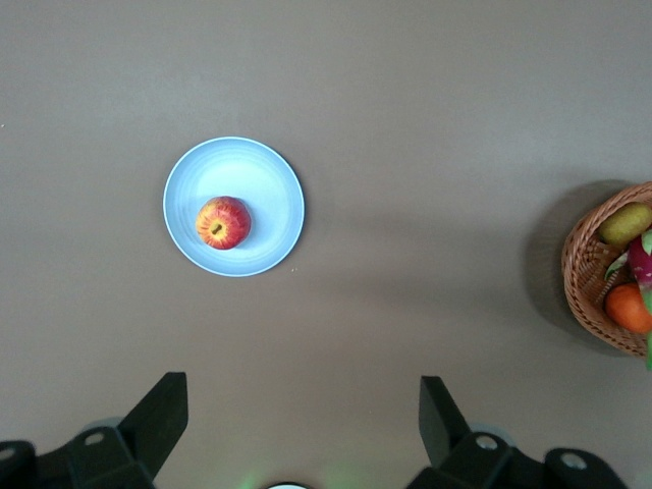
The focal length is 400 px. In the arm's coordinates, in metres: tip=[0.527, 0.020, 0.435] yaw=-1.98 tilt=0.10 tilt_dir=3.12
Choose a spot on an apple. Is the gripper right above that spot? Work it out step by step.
Apple: at (222, 224)
Spot straight below the gripper: (311, 238)
Gap right in the picture ≈ -0.117 m
Gap up in the picture ≈ 0.032 m
Picture right, in the arm's axes = (cos(yaw), sin(yaw)) = (cos(-1.98), sin(-1.98)) = (-0.398, -0.917)
Picture up, in the arm's axes = (-sin(yaw), cos(yaw)) = (0.917, -0.398)
Move = gap right × picture right + gap up × picture up = -0.117 × (-0.398, -0.917) + 0.032 × (0.917, -0.398) = (0.076, 0.095) m
Goal = tip + move = (0.527, 0.020) + (0.076, 0.095) = (0.603, 0.115) m
Distance to move = √(0.076² + 0.095²) = 0.122 m
Lined up (within 0.02 m)? 0.122 ≥ 0.02, so no
